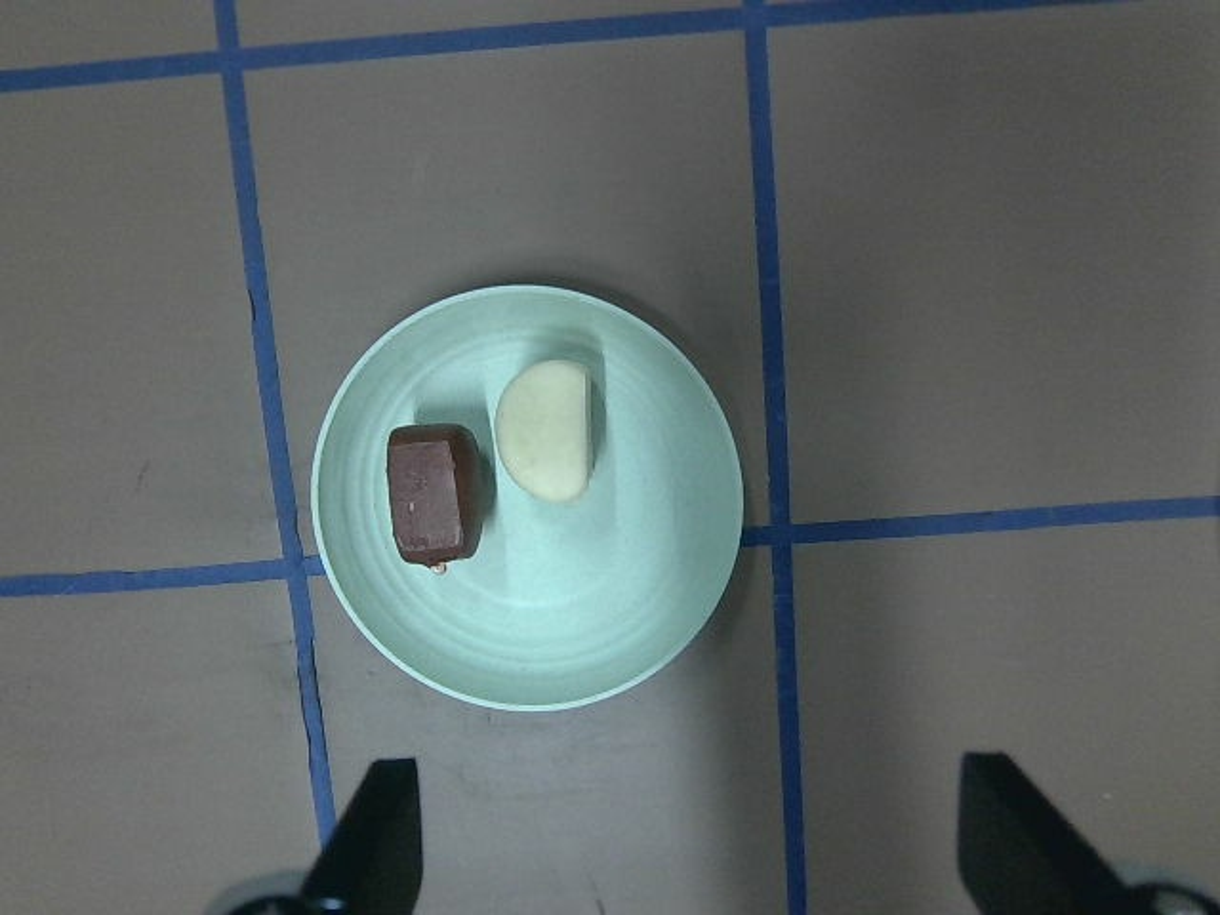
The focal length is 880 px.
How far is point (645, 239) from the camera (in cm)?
41.5
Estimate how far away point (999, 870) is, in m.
0.131
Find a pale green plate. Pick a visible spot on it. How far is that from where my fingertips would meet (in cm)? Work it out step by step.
Where the fingertips would meet: at (683, 777), depth ≈ 16.0 cm
Pale green plate: at (578, 599), depth ≈ 43.6 cm
Ahead = object depth - fingertip depth = 43.6 - 16.0 = 27.6 cm
Right of the fingertips ≈ -3.2 cm
Down from the fingertips ≈ 1.3 cm
Distance = sqrt(ahead^2 + right^2 + down^2) = sqrt(27.6^2 + (-3.2)^2 + 1.3^2) = 27.8 cm
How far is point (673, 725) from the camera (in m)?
0.449
